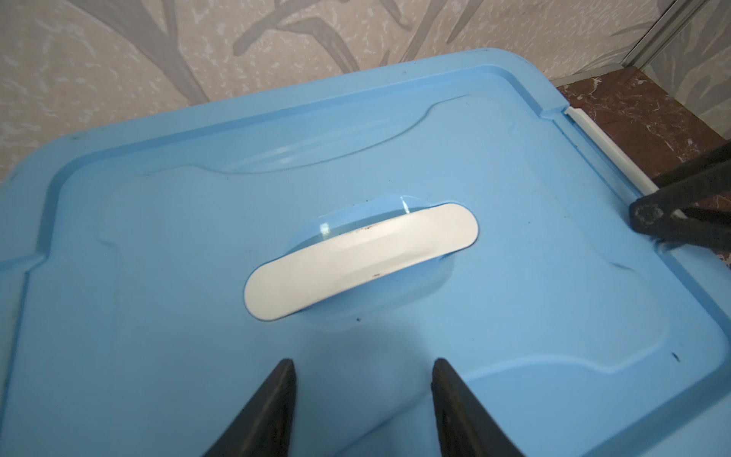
Between the spot at pixel x=478, y=129 and the spot at pixel x=413, y=213, the object deeper in the scene is the spot at pixel x=478, y=129.
Between the blue lid seen at x=554, y=277 and the spot at pixel x=292, y=373, the object deeper in the scene is the blue lid seen at x=554, y=277.
Between the spot at pixel x=363, y=176 and the spot at pixel x=213, y=44, the object deeper in the scene is the spot at pixel x=213, y=44.
Between the spot at pixel x=282, y=117 and the spot at pixel x=526, y=213, the object deeper in the scene is the spot at pixel x=282, y=117.
Measured point to point, the blue lid seen at x=554, y=277 and the spot at pixel x=363, y=176 are 105 mm apart.
The straight-line distance between the spot at pixel x=282, y=117 and the spot at pixel x=526, y=213 is 150 mm.
The distance separating the spot at pixel x=413, y=213 and the spot at pixel x=478, y=129 is roughly 77 mm.
The distance from the spot at pixel x=213, y=44 to the spot at pixel x=292, y=373 is 310 mm.
